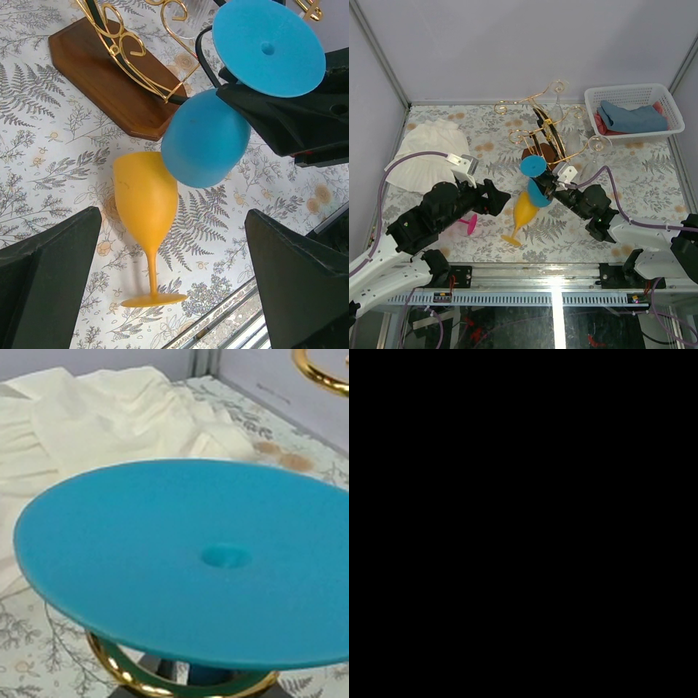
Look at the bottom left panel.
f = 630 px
In camera coordinates, the spot at pixel (123, 635) has a depth of 93 mm.
Of the spot at pixel (101, 682) and the spot at pixel (102, 528), the one farther from the camera is the spot at pixel (101, 682).
The estimated depth of the spot at pixel (227, 645) from the camera is 92 mm.
The spot at pixel (88, 613) has a depth from the camera of 96 mm.
